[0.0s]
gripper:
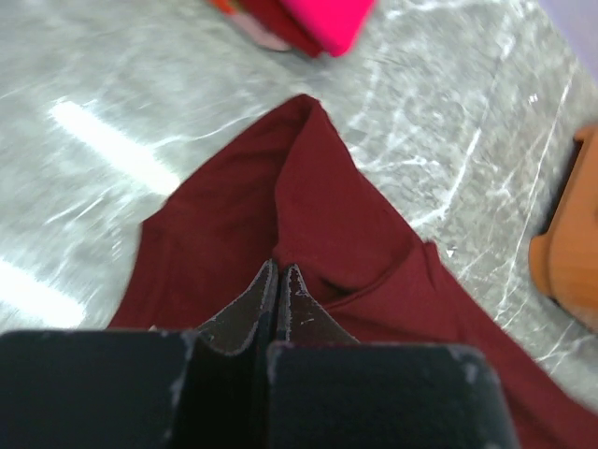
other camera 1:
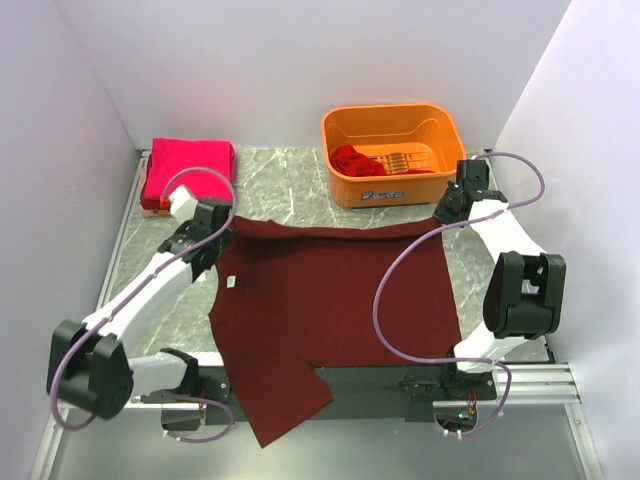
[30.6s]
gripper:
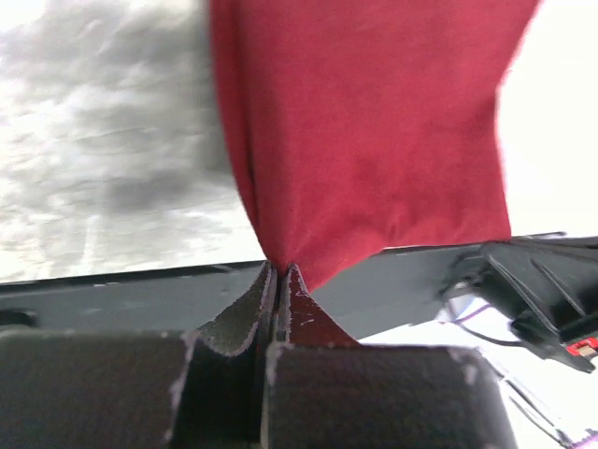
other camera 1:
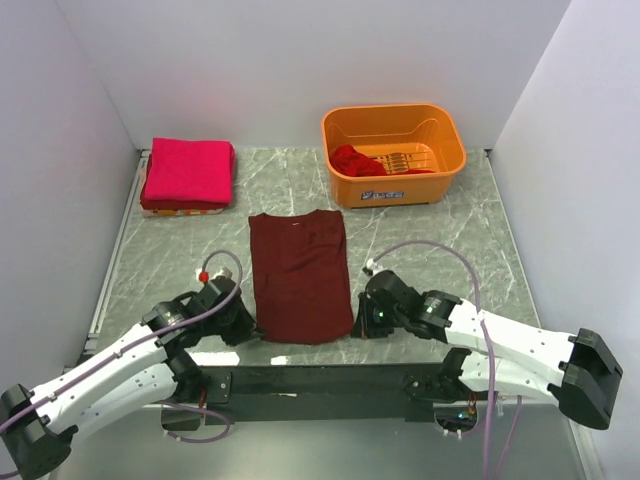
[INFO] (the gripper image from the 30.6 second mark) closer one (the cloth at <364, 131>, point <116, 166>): Point <116, 166>
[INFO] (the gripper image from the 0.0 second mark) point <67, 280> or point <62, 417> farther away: Point <67, 280>
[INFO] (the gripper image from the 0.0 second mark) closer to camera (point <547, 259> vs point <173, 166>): Point <173, 166>
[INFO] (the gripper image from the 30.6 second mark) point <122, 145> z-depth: 6.2 inches
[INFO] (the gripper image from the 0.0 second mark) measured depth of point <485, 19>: 14.3 inches
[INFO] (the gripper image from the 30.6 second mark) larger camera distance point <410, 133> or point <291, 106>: Point <410, 133>
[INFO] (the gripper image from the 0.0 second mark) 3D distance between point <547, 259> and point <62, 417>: 17.5 inches
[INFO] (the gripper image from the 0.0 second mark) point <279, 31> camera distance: 9.8 inches
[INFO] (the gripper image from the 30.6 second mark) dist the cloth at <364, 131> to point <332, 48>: 2.2 inches
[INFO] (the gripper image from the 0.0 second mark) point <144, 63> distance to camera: 9.7 inches
